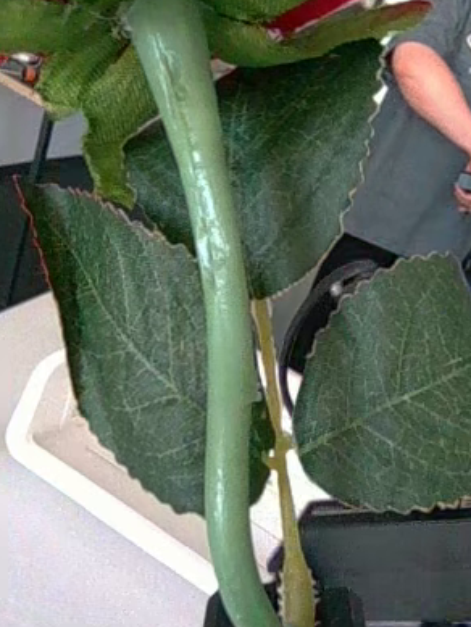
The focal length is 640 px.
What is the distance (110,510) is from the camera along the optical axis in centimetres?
65.1

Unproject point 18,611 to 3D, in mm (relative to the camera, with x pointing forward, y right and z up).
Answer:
(570, -186, -258)

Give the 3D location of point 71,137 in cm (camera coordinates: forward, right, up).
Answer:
(325.7, -82.7, 89.8)

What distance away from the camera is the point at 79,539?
64.8 centimetres

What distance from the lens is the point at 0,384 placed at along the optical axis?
31.08 inches

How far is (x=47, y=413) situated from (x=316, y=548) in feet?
1.747

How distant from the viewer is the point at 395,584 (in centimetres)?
22.3

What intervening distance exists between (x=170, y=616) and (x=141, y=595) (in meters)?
0.034

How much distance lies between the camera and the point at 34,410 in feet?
2.245

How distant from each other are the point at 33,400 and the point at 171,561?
0.219m

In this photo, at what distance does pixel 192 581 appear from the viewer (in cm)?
62.1

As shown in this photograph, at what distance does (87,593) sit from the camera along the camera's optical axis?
0.603 metres

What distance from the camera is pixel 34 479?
69.2cm

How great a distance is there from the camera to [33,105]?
2.854m

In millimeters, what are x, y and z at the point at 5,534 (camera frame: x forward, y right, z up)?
(628, -218, -210)
